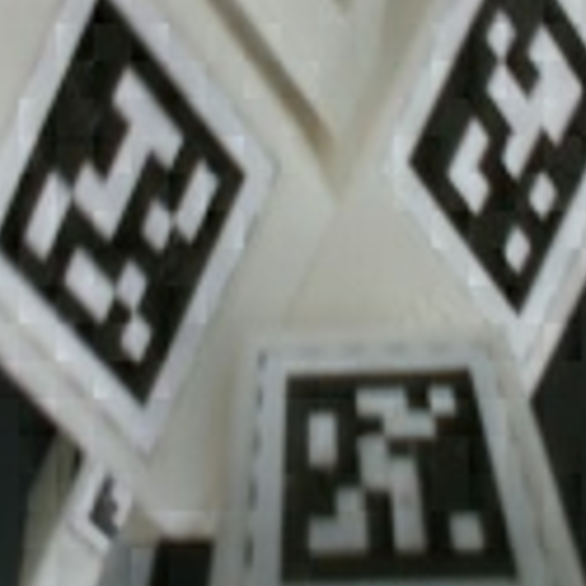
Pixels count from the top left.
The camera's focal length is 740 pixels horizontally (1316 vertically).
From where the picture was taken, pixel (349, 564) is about 2.5in away.
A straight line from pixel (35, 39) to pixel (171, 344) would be 1.0in long.
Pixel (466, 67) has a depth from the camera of 3.6in.
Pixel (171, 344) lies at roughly 3.6in from the camera.
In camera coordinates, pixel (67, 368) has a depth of 3.6in.
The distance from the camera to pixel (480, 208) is 3.8in.
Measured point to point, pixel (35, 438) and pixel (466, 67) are 5.5in apart.
